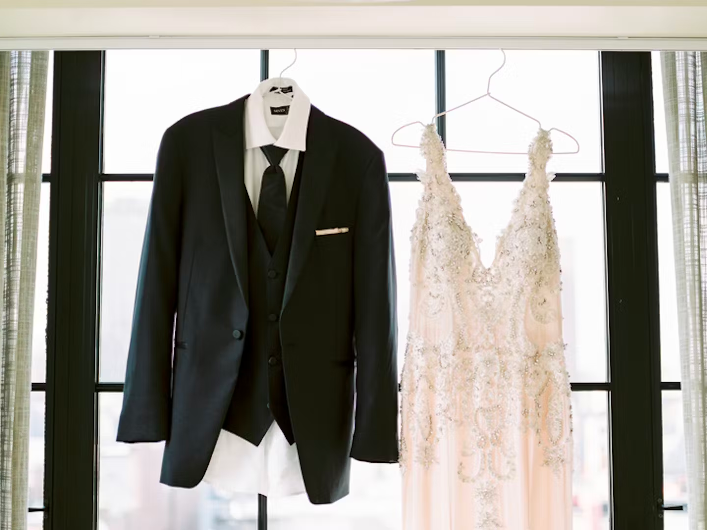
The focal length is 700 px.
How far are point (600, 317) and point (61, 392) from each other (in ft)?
5.46

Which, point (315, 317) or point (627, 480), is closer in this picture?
point (315, 317)

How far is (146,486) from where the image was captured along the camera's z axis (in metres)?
2.15

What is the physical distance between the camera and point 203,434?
1.72 meters

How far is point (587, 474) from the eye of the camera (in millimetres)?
2172

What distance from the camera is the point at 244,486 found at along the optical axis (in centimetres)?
178

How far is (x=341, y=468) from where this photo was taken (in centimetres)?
179

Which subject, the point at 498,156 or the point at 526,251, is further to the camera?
the point at 498,156

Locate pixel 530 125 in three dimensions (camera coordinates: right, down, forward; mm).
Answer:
(558, -438, 2203)

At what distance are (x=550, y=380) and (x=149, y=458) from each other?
1220mm

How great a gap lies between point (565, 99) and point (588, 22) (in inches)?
16.9

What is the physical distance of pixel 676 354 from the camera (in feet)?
7.16

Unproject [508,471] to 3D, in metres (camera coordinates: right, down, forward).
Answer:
(0.39, 0.53, 1.78)

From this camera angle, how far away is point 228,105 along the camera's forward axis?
73.5 inches

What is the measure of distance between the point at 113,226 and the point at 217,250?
1.92 ft

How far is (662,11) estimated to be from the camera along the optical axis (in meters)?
1.73

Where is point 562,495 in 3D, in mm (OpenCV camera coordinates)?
(523, 575, 1749)

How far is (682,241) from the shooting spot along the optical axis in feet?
6.71

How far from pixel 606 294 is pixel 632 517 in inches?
26.8

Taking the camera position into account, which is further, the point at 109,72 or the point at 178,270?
the point at 109,72

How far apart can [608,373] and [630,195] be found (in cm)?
56
